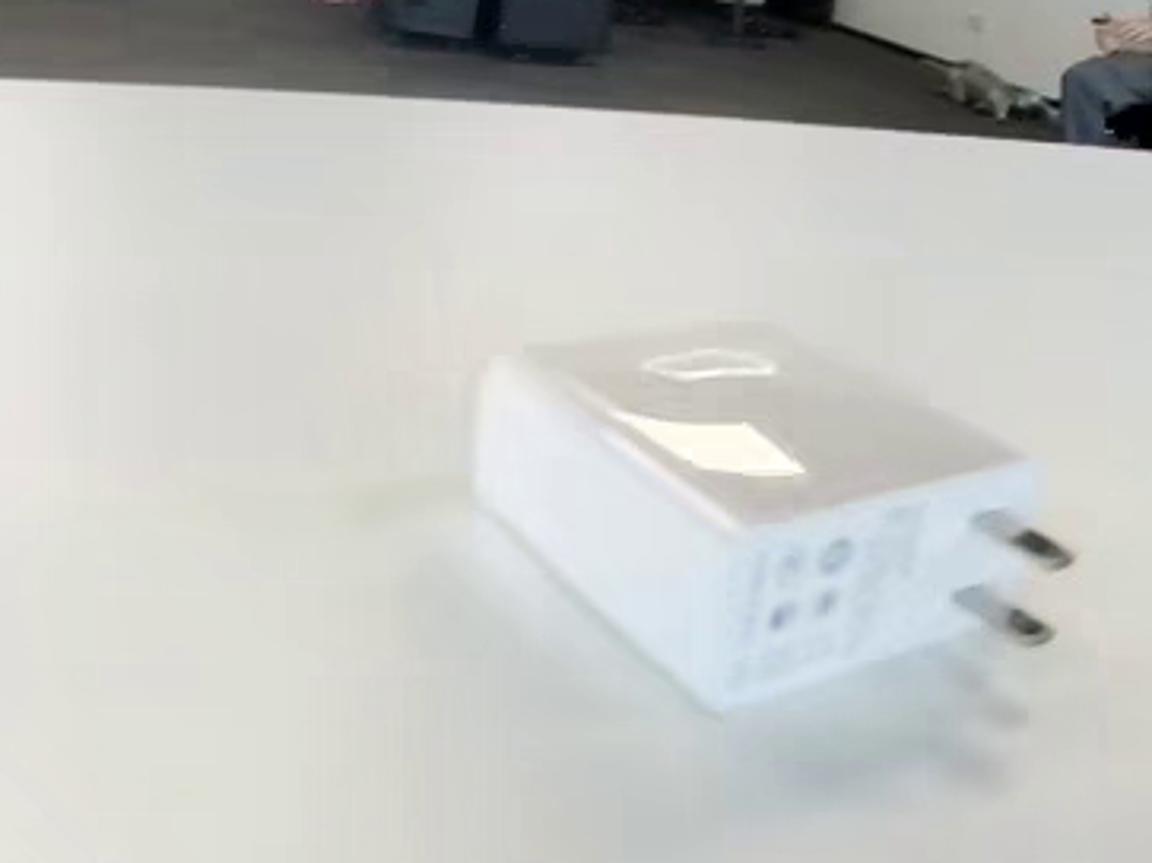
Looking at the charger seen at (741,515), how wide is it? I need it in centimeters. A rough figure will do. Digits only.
8
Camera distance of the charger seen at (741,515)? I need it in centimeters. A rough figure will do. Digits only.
16
